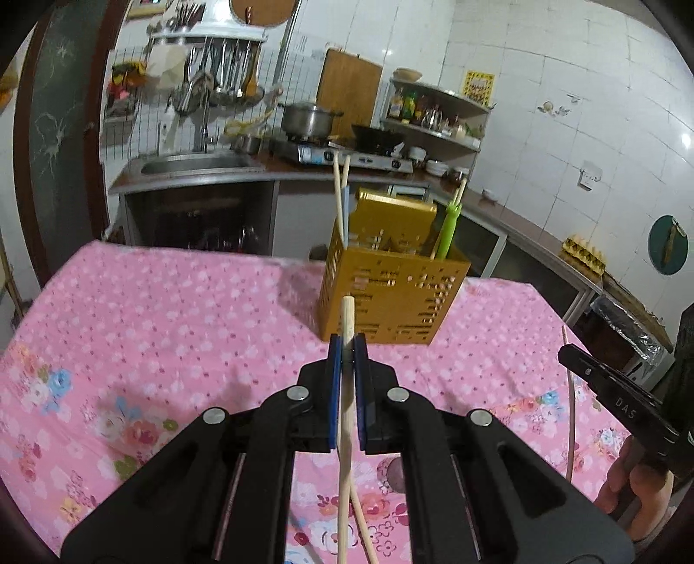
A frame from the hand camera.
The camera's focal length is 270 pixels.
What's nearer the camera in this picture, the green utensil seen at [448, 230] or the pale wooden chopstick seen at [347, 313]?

pale wooden chopstick

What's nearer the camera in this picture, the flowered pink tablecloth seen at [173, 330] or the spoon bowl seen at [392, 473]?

spoon bowl

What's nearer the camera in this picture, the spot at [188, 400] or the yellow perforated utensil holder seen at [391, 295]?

spot at [188, 400]

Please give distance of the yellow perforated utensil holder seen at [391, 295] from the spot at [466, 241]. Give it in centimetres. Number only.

122.7

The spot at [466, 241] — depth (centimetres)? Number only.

133.9

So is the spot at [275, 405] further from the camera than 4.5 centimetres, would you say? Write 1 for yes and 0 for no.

1

